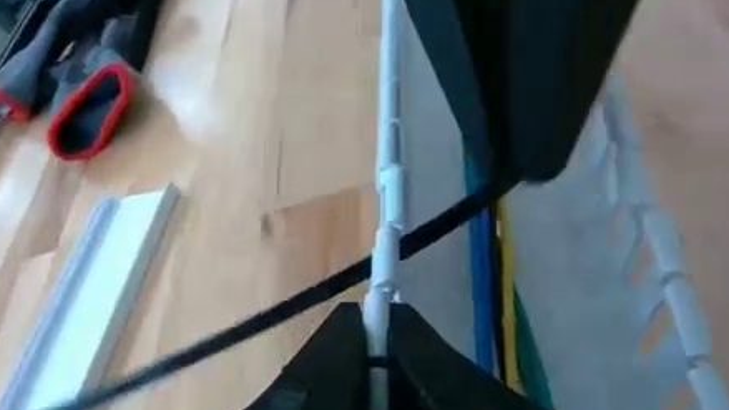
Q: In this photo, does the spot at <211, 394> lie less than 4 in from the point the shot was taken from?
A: No.
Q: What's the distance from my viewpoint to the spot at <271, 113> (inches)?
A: About 11.4 in.
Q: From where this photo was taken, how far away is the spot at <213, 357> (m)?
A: About 0.208 m.
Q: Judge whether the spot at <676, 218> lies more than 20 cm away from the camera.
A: No.
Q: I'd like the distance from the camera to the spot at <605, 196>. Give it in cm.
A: About 18.2 cm.
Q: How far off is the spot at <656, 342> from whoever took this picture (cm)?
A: About 15.2 cm.
